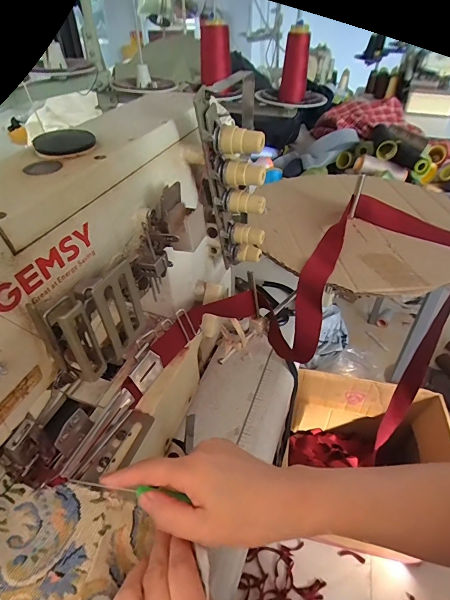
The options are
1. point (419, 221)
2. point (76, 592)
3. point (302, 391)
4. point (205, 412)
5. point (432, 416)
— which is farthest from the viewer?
point (302, 391)

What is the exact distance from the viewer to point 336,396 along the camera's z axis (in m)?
0.982

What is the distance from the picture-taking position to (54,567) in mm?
235

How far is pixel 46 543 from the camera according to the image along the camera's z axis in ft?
0.801

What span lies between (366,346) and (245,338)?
4.079 feet

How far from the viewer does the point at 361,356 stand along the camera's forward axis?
3.945 ft

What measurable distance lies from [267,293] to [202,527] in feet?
1.363

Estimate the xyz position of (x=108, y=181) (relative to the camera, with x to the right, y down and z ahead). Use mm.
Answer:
(-79, -81, 237)

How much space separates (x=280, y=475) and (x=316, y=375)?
2.398ft

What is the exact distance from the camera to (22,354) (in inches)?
7.97

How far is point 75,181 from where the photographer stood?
213 mm

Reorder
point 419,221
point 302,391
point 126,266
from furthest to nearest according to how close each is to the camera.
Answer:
1. point 302,391
2. point 419,221
3. point 126,266

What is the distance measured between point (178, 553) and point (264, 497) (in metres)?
0.069

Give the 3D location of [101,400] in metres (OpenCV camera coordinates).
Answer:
(-0.121, 0.098, 0.341)

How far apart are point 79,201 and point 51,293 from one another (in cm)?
6.0

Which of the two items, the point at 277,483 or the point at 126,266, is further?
the point at 277,483

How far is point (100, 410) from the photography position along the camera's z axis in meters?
0.334

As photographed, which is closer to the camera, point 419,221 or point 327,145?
point 419,221

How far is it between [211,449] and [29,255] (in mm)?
180

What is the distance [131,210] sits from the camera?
0.865ft

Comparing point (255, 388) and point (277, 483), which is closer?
point (277, 483)

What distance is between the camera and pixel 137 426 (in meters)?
0.318

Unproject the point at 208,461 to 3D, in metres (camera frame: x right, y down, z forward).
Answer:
(-0.012, 0.113, 0.245)
